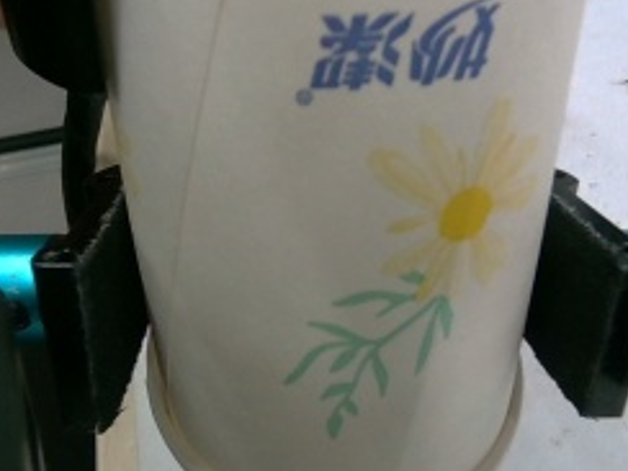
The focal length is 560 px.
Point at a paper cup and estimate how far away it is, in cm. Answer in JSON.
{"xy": [343, 52], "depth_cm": 5.6}
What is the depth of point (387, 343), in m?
0.07
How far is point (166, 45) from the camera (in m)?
0.06
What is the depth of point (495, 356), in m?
0.08
